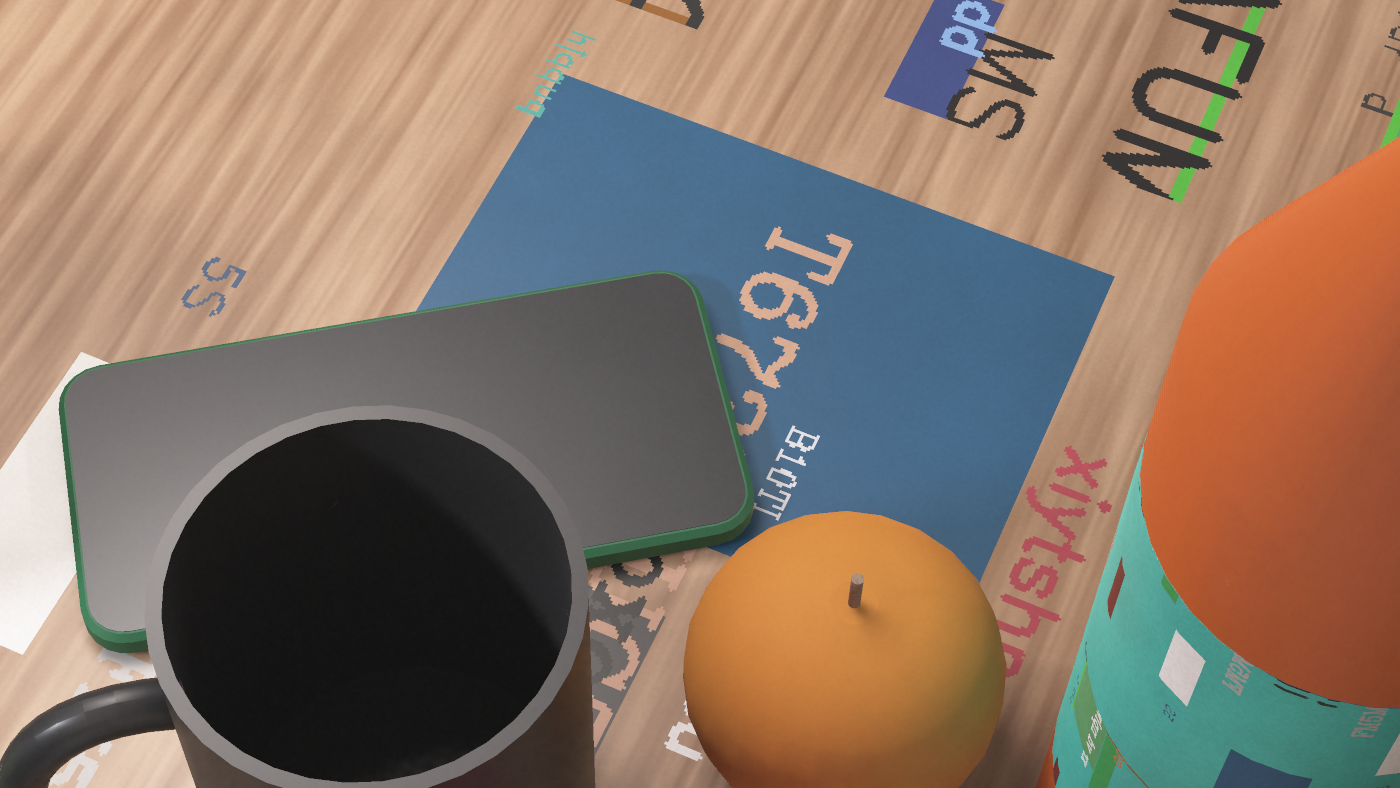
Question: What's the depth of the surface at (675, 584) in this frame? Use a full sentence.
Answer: The scene depth at the surface at (675, 584) is 60.0 centimetres.

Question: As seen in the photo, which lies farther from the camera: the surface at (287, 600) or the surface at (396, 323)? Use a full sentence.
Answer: Between the surface at (287, 600) and the surface at (396, 323), the greater distance from the camera belongs to the surface at (396, 323).

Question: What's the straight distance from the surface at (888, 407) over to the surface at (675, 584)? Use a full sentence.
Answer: As the crow flies, the surface at (888, 407) to the surface at (675, 584) is 6.9 centimetres.

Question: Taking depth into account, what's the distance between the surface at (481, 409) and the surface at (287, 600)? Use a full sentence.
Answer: The distance from the surface at (481, 409) to the surface at (287, 600) is 9.1 centimetres.

